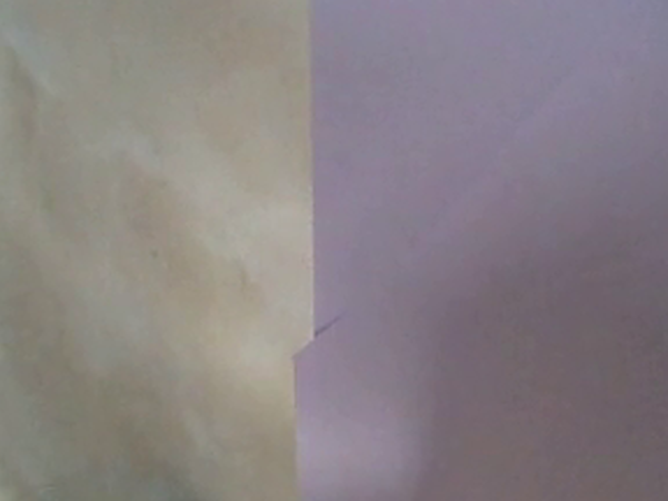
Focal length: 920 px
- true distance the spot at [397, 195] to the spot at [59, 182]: 0.071 m
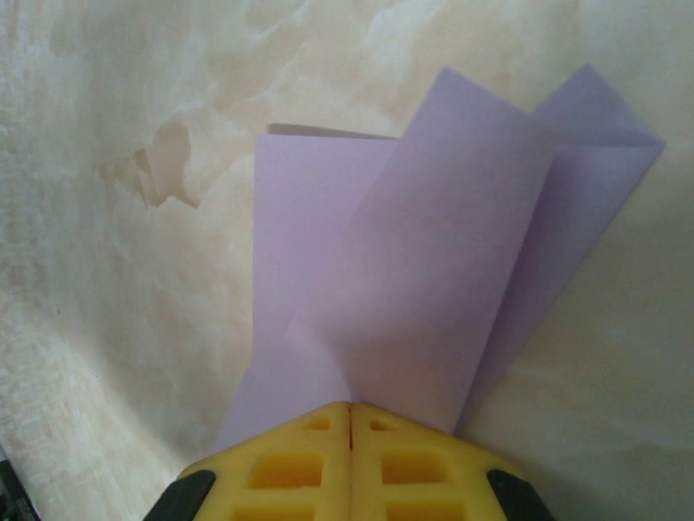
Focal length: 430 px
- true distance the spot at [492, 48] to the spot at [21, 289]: 0.349 m
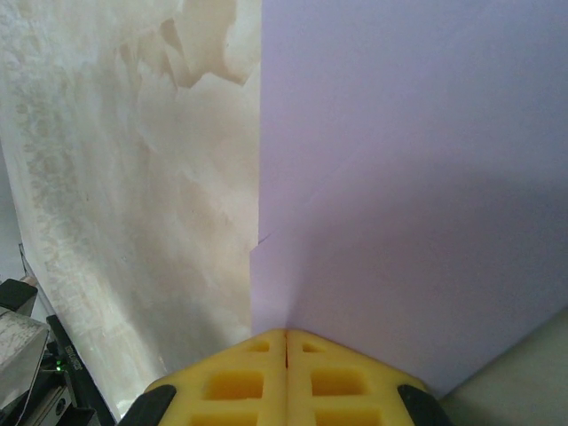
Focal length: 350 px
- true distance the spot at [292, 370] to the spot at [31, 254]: 0.535 m
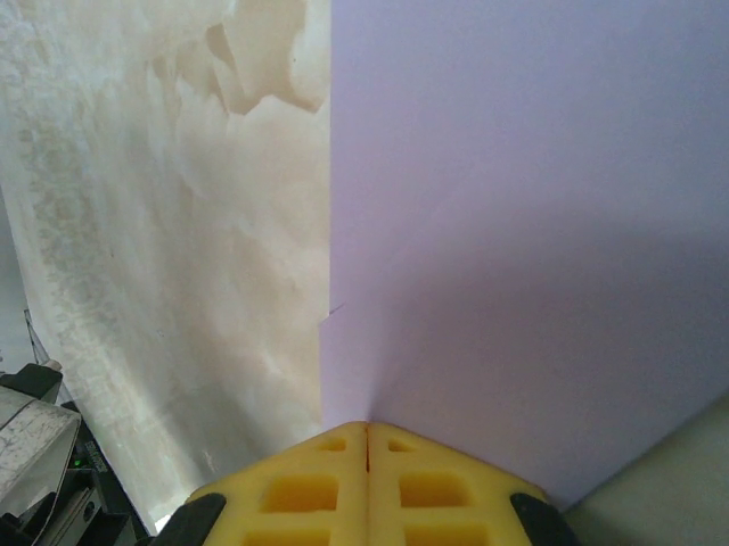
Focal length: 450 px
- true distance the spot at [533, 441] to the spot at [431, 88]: 0.055 m
